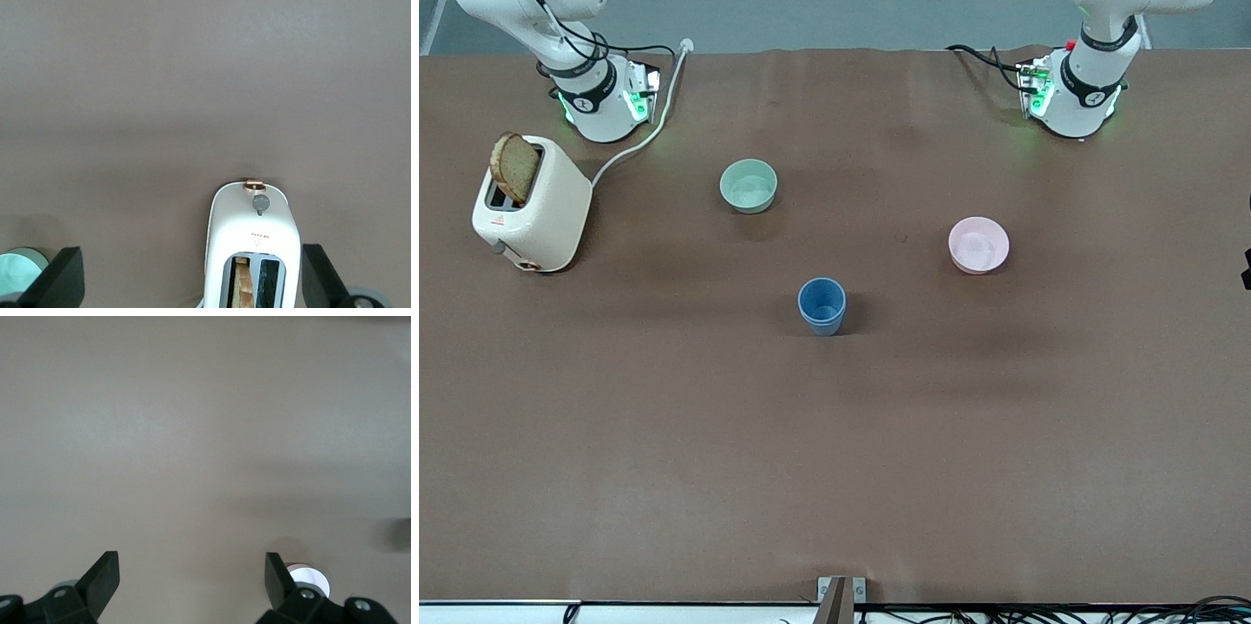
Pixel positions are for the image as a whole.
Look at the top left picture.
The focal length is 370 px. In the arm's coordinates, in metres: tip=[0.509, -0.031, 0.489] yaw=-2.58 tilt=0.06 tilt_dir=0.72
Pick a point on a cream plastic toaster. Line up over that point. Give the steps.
Cream plastic toaster: at (252, 269)
Where the gripper would land: (224, 115)
Gap right in the image ≈ 0.042 m
Gap up in the image ≈ -0.204 m
Image right, in the arm's axes = (cos(yaw), sin(yaw)) = (cos(-2.58), sin(-2.58)) = (-0.846, -0.533)
Image up, in the arm's axes = (-sin(yaw), cos(yaw)) = (0.533, -0.846)
Move = gap right * image right + gap up * image up = 0.042 * (-0.846, -0.533) + (-0.204) * (0.533, -0.846) = (-0.144, 0.150) m
Target = tip + move = (0.509, -0.031) + (-0.144, 0.150) = (0.365, 0.119) m
Length of the move = sqrt((-0.144)^2 + 0.150^2) = 0.208 m
Lined up to begin with (within 0.02 m)? 0.208 >= 0.02, so no
